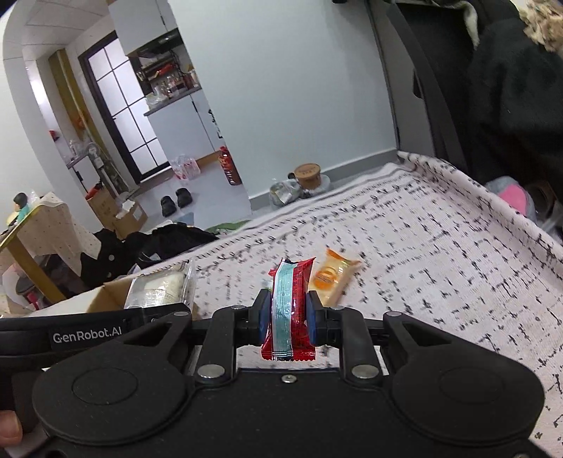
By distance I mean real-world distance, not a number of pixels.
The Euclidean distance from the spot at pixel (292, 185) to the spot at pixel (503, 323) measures 1.18 m.
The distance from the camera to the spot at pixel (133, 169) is 2.79 m.
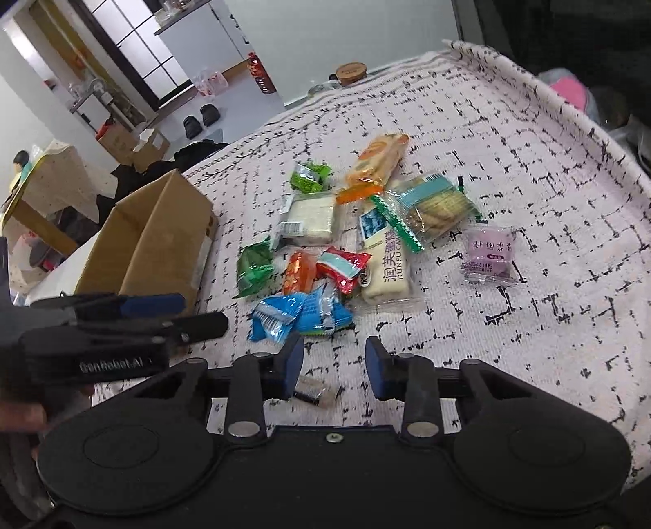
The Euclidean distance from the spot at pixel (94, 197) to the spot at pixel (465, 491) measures 1.52 m.
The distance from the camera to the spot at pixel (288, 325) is 0.24 m.
